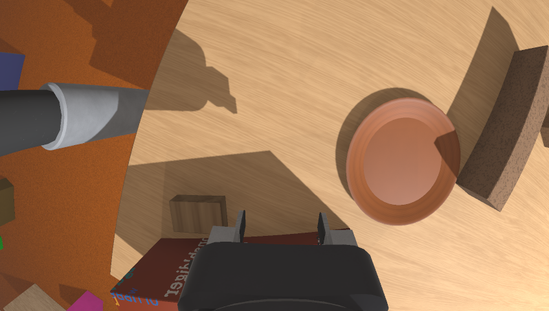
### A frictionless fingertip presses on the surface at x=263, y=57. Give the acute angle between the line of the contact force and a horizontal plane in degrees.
90 degrees

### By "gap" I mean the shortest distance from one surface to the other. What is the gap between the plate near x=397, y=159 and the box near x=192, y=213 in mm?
123 mm

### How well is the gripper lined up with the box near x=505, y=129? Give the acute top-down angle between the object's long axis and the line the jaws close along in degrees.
61 degrees

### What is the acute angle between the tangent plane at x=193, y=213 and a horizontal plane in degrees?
0 degrees

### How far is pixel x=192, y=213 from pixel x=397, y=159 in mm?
213 mm

